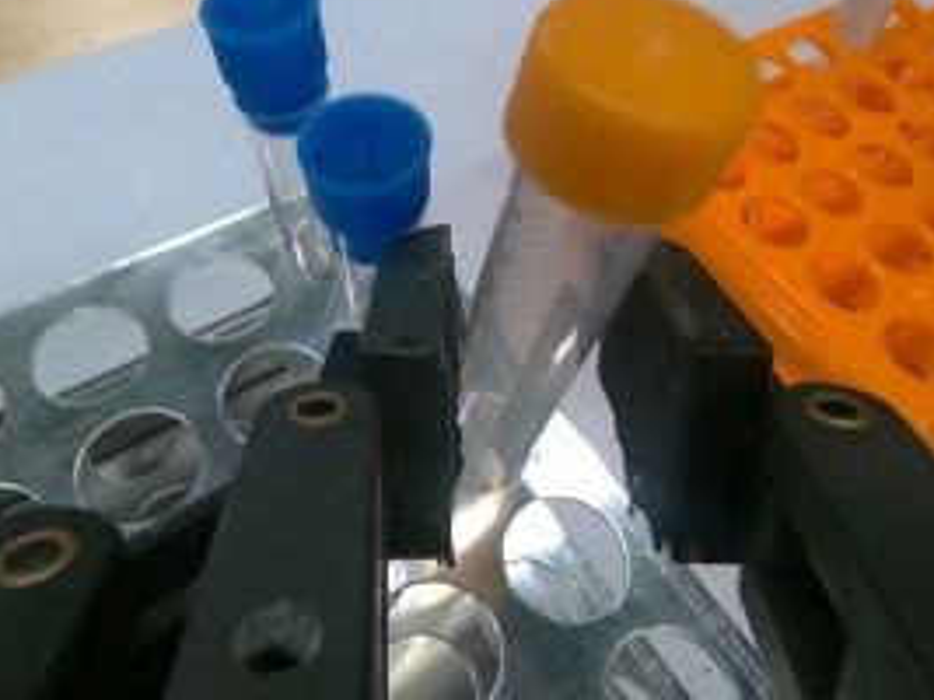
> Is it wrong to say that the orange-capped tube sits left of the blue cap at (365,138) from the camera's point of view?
yes
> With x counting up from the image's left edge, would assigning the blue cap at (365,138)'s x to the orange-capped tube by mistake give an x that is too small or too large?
too small
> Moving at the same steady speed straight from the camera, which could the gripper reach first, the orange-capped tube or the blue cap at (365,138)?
the orange-capped tube
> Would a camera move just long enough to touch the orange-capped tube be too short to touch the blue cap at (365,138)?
yes
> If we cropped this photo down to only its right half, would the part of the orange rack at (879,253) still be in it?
yes
